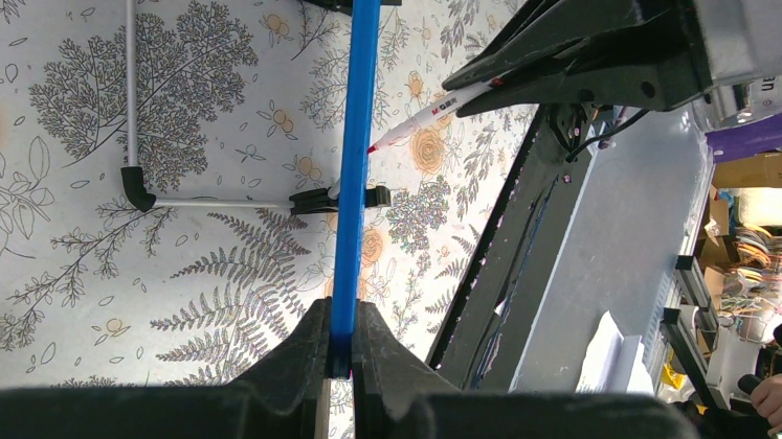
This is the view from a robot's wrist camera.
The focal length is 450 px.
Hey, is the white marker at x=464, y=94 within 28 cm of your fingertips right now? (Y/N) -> Y
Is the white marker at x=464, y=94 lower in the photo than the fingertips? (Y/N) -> N
